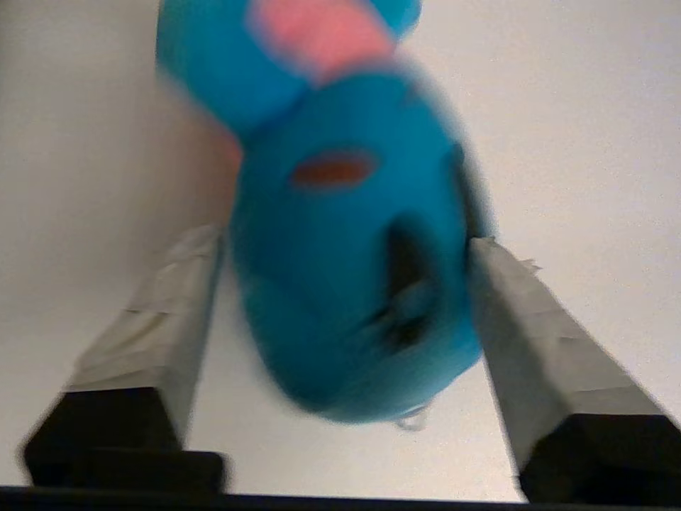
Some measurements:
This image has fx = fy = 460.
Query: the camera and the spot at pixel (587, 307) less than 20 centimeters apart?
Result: nope
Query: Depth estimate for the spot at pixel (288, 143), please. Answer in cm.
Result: ~13.6 centimeters
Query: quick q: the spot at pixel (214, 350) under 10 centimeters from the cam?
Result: nope
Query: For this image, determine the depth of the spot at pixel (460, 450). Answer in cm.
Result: ~20.8 centimeters
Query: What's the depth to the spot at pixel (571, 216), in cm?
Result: ~27.1 centimeters
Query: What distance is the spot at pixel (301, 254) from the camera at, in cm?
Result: ~12.8 centimeters
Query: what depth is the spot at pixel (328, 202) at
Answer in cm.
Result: ~12.9 centimeters
